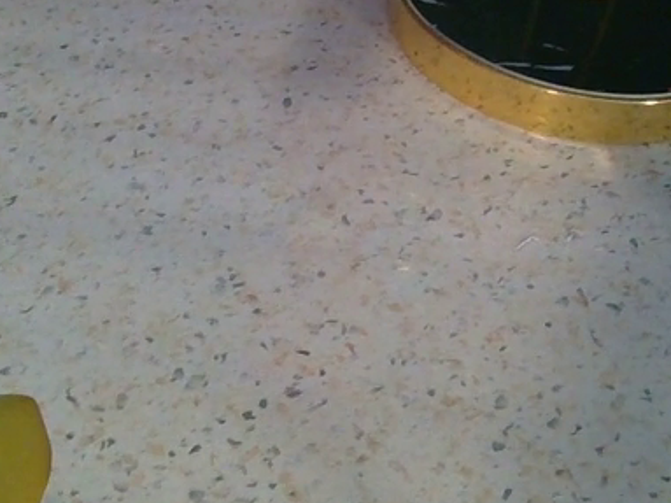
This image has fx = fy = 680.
**Where's the stand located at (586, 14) relative to the claw, left or right? Use a full sentence.**
In this image, the stand sits on the gripper's right.

**How far to go forward till I'm level with the stand? Use a full sentence.**
Measured along the approach axis, the fingertips are short of the stand by 19.4 centimeters.

